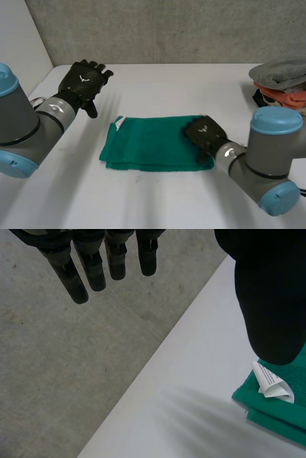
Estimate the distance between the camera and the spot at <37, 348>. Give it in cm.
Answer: ~54.7 centimetres
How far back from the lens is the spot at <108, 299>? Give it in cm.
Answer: ~62.7 centimetres
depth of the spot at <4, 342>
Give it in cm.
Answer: ~51.6 centimetres
